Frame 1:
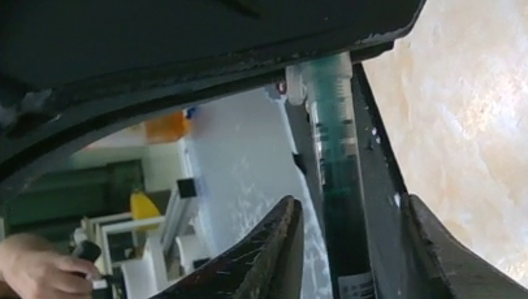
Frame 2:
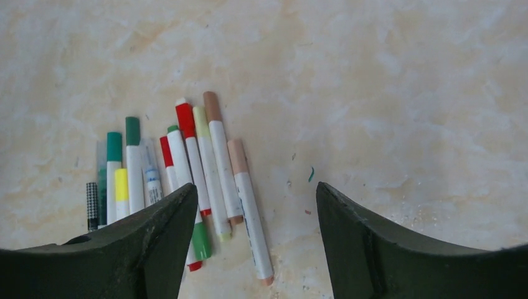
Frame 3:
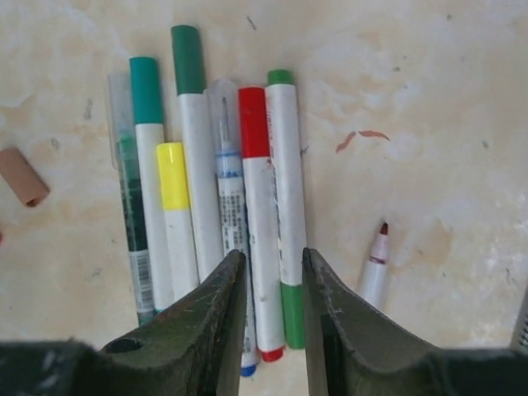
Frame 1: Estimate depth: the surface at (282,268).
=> 0.104 metres.
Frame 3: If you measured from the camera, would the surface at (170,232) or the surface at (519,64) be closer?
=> Looks like the surface at (519,64).
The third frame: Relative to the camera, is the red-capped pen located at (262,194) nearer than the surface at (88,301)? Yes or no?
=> yes
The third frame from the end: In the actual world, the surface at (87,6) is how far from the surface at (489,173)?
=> I get 0.195 metres.
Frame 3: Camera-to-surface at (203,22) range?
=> I'd say 0.204 metres.
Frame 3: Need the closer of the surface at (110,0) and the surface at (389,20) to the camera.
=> The surface at (389,20) is closer to the camera.
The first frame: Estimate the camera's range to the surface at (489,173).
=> Roughly 0.246 metres.
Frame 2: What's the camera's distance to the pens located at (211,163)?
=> Approximately 0.246 metres.
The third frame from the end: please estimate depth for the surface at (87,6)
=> The camera is 0.110 metres from the surface at (87,6).
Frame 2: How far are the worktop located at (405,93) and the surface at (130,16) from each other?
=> I get 0.295 metres.
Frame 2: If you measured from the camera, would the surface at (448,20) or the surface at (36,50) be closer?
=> The closer one is the surface at (448,20).
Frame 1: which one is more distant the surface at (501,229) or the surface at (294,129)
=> The farther one is the surface at (294,129).
